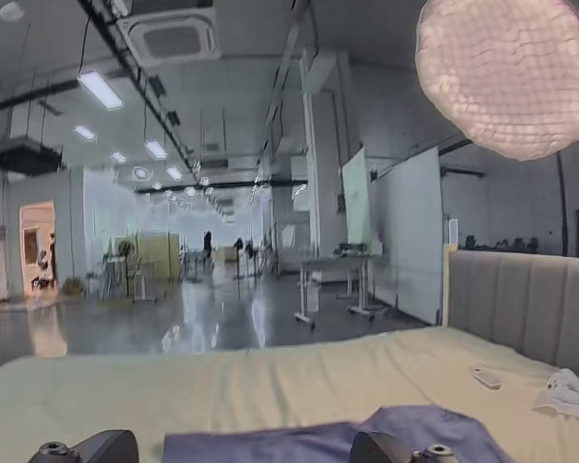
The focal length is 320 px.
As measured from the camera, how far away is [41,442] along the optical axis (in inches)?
17.75

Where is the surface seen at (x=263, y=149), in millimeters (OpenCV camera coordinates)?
(-612, -2122, 8181)

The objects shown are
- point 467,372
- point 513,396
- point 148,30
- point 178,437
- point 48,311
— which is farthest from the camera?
point 48,311

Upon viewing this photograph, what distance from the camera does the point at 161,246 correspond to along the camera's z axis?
6.70m

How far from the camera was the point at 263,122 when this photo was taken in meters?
8.16

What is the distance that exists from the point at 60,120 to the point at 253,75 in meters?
4.62

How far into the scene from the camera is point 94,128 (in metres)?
6.64

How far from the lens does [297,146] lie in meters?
7.67

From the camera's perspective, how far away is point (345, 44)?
6.29 m

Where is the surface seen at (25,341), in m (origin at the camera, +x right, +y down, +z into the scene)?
(-3.080, 1.168, 2.762)

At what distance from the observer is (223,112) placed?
26.212ft

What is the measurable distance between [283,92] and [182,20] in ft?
15.38

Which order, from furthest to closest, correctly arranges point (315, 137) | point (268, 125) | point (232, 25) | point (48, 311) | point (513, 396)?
point (268, 125)
point (315, 137)
point (232, 25)
point (48, 311)
point (513, 396)

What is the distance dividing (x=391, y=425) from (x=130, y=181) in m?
8.20

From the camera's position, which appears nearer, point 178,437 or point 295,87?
point 178,437

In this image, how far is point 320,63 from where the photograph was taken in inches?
176.61

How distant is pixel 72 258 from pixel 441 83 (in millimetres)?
7245

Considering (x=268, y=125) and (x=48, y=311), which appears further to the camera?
(x=268, y=125)

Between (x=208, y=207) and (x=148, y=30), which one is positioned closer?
(x=148, y=30)

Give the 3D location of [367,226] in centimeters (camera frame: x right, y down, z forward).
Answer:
(103.9, -7.9, 425.9)

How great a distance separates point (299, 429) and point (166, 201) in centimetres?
749.0

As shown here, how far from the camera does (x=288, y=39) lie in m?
4.93

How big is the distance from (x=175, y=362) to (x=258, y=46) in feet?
22.09
